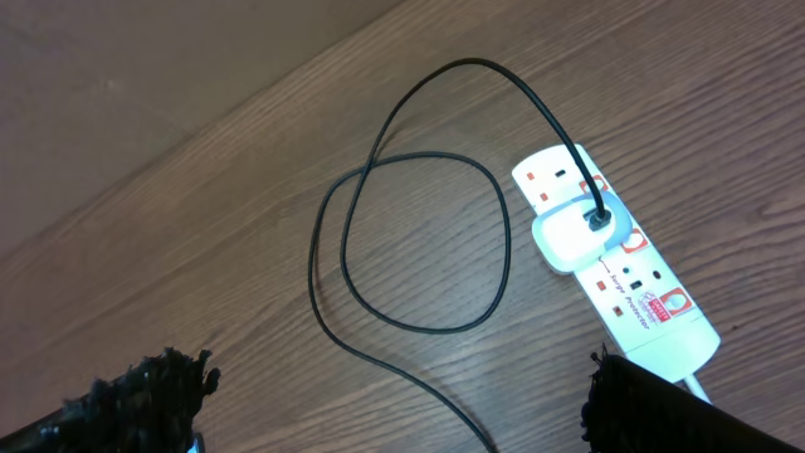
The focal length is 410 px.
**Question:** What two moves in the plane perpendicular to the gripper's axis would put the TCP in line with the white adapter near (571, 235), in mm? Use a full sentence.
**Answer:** The sideways and vertical offset from the gripper's axis to the white adapter near (571, 235) is 129 mm right and 64 mm down.

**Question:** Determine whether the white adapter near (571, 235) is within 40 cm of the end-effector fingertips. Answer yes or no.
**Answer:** Yes.

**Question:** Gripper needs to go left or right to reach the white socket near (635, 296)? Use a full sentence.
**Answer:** Relative to my fingers, the white socket near (635, 296) is on my right.

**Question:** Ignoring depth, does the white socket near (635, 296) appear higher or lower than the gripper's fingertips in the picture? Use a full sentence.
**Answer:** In the picture, the white socket near (635, 296) appears higher than the gripper's fingertips.

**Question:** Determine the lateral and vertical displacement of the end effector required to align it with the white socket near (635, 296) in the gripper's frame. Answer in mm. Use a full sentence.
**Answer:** To center the white socket near (635, 296) on the tool axis, the gripper moves 182 mm right and 109 mm down.

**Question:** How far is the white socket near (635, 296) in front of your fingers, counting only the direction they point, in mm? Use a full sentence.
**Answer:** For the fingertips to be even with the white socket near (635, 296), the arm must advance 191 mm.

